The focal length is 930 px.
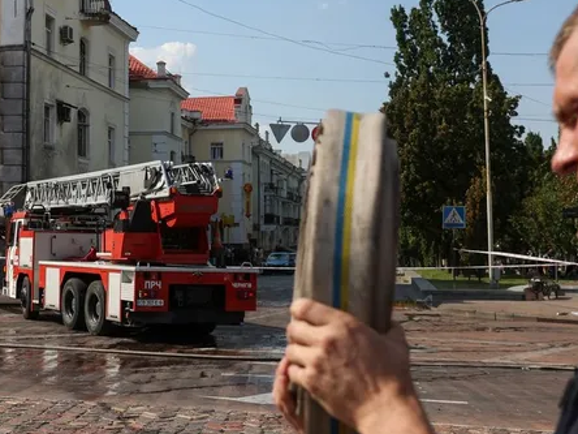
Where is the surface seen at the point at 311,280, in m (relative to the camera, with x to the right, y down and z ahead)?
(0.03, 0.10, 1.41)

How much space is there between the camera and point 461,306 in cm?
2619

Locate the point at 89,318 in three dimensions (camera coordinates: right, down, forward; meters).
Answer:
(-3.82, 1.94, 17.64)

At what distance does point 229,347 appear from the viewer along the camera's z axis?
15.8m

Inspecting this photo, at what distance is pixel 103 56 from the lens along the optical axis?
40585 millimetres

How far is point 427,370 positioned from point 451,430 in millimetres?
4635

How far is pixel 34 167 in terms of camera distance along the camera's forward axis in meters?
33.1

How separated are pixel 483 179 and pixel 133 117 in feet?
81.3

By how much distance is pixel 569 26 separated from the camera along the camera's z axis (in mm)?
1509

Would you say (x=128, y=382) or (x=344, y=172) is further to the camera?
(x=128, y=382)

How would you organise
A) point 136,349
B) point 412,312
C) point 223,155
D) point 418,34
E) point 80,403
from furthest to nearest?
point 223,155, point 418,34, point 412,312, point 136,349, point 80,403

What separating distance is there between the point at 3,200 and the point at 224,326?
8557mm

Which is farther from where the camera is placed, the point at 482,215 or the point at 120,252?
the point at 482,215

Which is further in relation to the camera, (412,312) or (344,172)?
(412,312)

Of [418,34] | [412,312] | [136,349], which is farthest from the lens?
[418,34]

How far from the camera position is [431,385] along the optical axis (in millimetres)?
11313

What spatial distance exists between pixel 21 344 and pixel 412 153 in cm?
2851

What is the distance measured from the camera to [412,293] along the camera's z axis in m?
31.1

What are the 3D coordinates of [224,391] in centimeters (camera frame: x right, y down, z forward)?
(-72, 195, 1042)

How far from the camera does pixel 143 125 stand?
56307 mm

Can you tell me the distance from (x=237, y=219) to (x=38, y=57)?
41.0 meters

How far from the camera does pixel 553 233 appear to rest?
5018 cm

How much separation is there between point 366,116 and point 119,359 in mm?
12735
